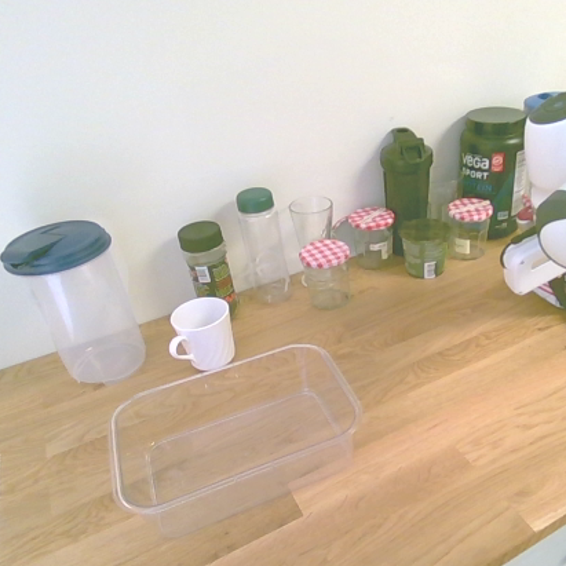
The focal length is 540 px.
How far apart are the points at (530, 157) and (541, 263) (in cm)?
16.3
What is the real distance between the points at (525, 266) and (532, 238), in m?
0.038
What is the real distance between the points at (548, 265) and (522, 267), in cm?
4.3
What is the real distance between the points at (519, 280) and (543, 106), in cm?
22.9
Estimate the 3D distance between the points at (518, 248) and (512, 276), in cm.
3.9
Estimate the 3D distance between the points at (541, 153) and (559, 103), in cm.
5.5
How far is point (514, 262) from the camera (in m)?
0.734
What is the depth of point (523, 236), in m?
0.723
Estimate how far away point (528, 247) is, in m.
0.731
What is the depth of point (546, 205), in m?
0.575
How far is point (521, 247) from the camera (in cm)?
73.2
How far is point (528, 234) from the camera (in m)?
0.722
